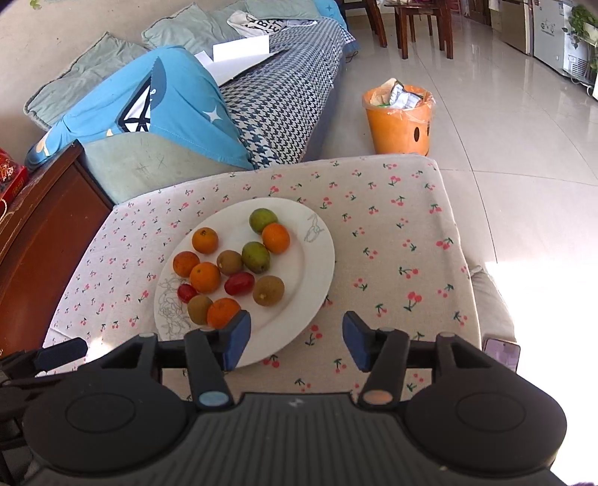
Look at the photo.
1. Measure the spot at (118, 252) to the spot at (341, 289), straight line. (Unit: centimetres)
35.9
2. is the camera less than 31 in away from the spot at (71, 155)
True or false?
True.
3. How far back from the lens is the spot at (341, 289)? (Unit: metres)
0.245
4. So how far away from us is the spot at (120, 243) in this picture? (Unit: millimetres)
400
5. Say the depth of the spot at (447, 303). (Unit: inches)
8.0
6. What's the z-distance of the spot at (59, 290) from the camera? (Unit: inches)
14.5
